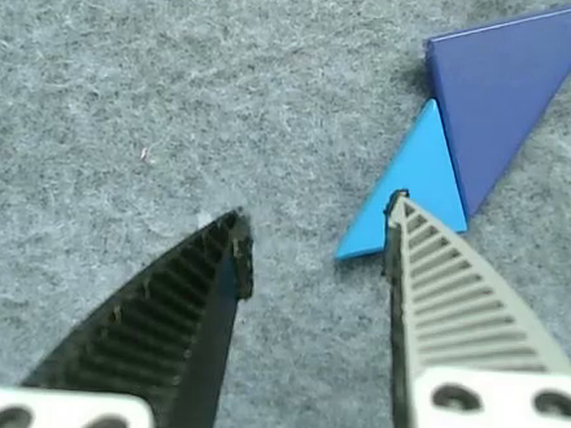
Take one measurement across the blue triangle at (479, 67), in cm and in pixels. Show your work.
Actual size: about 3.2 cm
Edge pixels: (434, 37), (544, 110)
Apparent size = sqrt((544 - 434)^2 + (110 - 37)^2) = 132 px
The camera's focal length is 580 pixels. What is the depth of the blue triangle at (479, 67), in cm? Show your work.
Distance = focal length * actual size / apparent size = 580 * 3.2 / 132 = 14.1 cm
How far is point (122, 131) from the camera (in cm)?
16.3
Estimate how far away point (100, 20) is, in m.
0.163
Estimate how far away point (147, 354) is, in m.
0.089
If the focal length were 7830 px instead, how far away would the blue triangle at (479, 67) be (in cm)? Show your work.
Distance = focal length * actual size / apparent size = 7830 * 3.2 / 132 = 189.8 cm
